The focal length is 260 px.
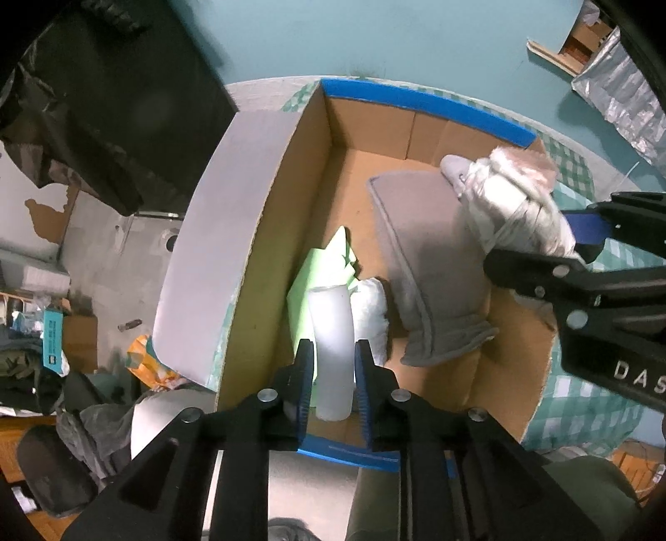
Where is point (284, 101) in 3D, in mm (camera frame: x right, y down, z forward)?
(-185, -702, 809)

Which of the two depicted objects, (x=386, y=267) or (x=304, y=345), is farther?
(x=386, y=267)

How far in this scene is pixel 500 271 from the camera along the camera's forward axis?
0.325 feet

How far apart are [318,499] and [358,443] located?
1.669ft

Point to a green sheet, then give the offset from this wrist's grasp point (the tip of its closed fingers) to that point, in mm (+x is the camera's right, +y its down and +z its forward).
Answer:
[325,266], offset (-6, -48, 121)

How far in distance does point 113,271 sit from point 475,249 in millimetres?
1736

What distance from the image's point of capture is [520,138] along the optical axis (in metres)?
0.17

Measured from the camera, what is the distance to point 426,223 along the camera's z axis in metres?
0.23

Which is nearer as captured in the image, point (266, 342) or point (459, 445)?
point (459, 445)

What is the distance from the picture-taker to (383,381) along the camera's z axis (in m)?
0.09

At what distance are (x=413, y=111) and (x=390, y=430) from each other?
0.26 meters

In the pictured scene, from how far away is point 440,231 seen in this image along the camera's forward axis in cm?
22.2

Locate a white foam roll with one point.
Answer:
(331, 333)

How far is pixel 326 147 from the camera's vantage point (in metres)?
0.27

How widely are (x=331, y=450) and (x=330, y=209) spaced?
9.29 inches

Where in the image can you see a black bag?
(104, 104)

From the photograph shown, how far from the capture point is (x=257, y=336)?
204mm

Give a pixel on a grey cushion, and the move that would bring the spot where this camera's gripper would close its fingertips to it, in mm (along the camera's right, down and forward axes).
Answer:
(425, 250), offset (86, -62, 92)

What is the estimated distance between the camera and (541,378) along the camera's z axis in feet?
0.42

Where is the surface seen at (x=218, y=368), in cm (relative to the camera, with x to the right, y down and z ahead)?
(-13.0, 10.1, 26.1)

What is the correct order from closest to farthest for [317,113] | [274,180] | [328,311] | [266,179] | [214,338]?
[328,311]
[274,180]
[317,113]
[214,338]
[266,179]
